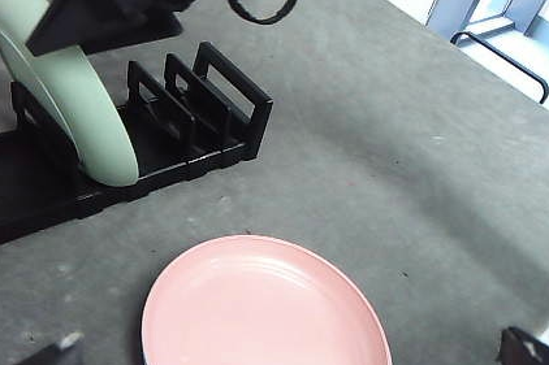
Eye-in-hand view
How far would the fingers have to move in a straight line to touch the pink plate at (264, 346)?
374 mm

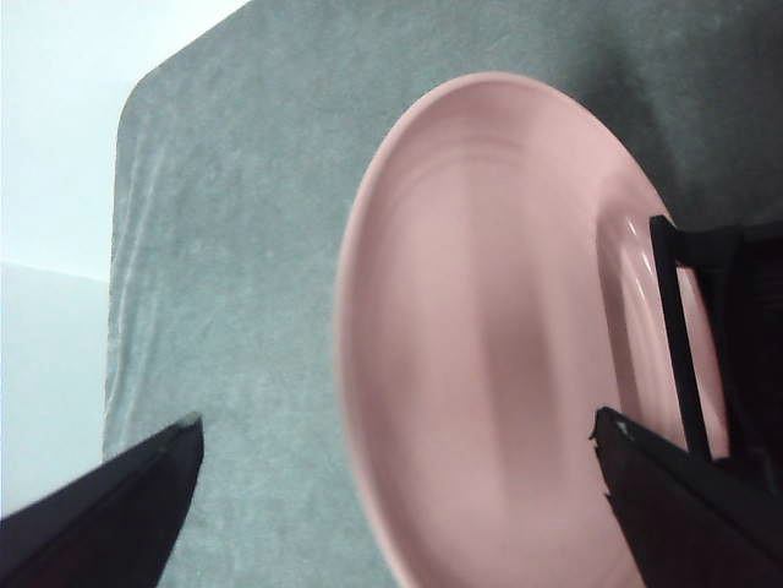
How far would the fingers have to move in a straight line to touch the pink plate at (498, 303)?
96 mm

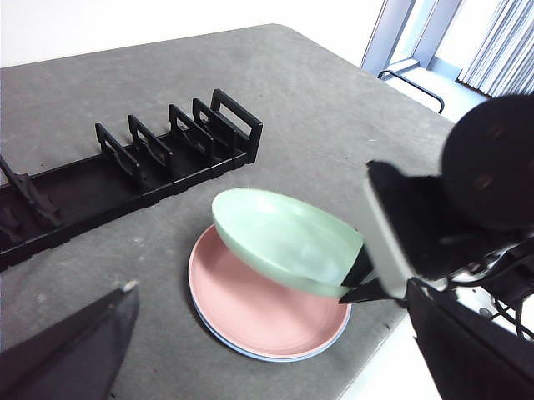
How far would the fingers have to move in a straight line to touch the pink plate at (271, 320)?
343 mm

